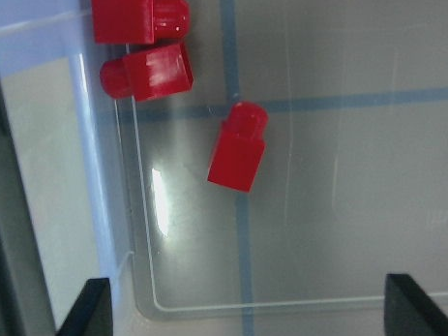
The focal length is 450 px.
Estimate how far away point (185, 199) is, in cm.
35.1
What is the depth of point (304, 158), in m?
0.343
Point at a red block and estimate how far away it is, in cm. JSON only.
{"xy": [239, 151], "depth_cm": 30.0}
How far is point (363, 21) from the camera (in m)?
0.314
